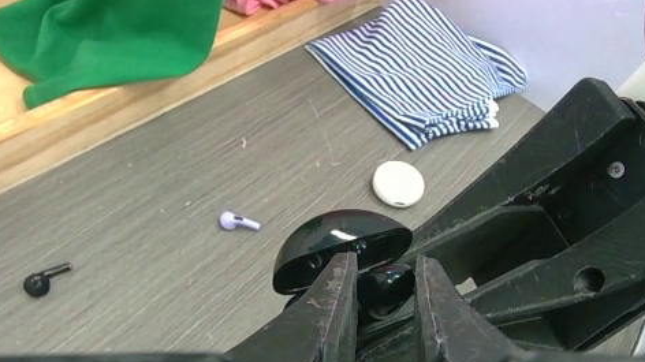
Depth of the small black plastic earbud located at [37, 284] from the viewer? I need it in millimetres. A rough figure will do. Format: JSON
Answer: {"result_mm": 363}
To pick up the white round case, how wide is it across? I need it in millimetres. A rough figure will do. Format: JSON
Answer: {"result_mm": 50}
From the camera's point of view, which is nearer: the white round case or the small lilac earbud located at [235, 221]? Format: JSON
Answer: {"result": "small lilac earbud"}
